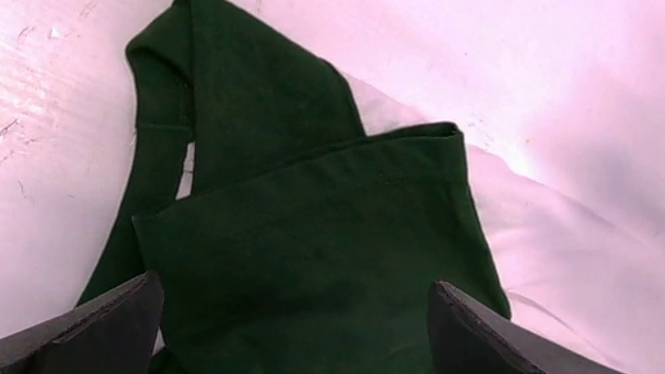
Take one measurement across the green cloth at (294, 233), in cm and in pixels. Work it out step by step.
True size ≈ 20.2 cm
Opposite edges: (101, 258), (474, 210)
Apparent size = √((474 − 101)² + (258 − 210)²) = 376 px
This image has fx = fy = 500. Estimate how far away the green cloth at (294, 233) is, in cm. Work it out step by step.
Distance from the camera = focal length × true size / apparent size = 500 × 20.2 / 376 = 26.9 cm
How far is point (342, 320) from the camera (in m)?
0.28
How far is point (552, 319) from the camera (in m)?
0.41
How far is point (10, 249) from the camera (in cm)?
20.8
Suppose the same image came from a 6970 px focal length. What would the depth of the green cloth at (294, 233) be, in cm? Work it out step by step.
Distance from the camera = focal length × true size / apparent size = 6970 × 20.2 / 376 = 374.5 cm
